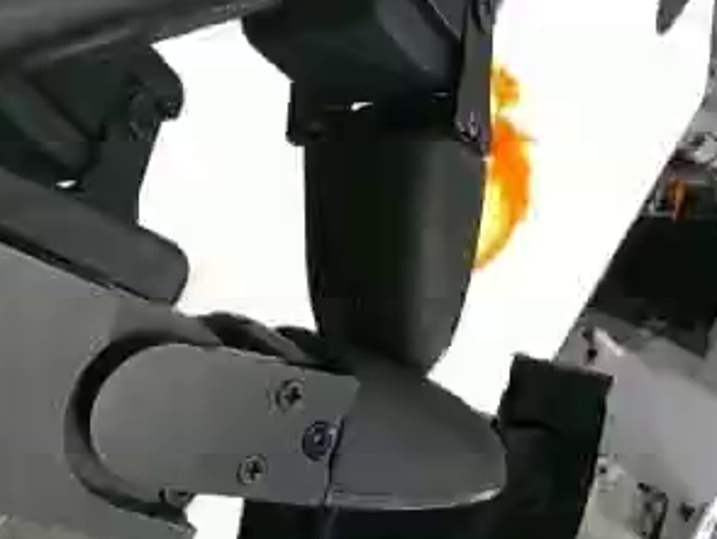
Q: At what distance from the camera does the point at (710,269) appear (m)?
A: 2.300 m.
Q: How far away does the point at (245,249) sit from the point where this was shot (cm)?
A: 36.4 cm.
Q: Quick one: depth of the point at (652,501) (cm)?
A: 254.0 cm.
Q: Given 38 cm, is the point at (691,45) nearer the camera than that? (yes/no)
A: No.
